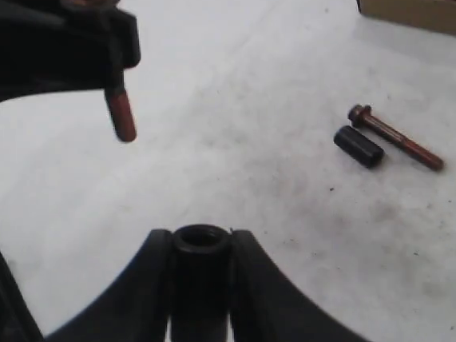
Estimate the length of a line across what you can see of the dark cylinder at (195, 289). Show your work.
Physical span ≈ 1.5 cm
Opposite edges: (173, 289), (228, 291)
Apparent span = √((228 − 173)² + (291 − 289)²) = 55 px
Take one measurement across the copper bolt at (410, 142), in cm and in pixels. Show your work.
Physical span ≈ 7.6 cm
Opposite edges: (351, 110), (443, 161)
Apparent span = √((443 − 351)² + (161 − 110)²) = 105 px
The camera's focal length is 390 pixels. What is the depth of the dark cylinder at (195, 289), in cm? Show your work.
Depth = focal length × physical span ÷ apparent span = 390 × 1.5 ÷ 55 = 10.6 cm
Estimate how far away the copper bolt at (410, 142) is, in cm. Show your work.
Depth = focal length × physical span ÷ apparent span = 390 × 7.6 ÷ 105 = 28.2 cm
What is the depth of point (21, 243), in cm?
44.1
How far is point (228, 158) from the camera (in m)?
0.366
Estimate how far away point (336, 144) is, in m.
0.318
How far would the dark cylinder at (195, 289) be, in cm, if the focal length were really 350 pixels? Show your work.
Depth = focal length × physical span ÷ apparent span = 350 × 1.5 ÷ 55 = 9.5 cm
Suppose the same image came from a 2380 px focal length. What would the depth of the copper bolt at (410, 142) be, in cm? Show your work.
Depth = focal length × physical span ÷ apparent span = 2380 × 7.6 ÷ 105 = 172.3 cm
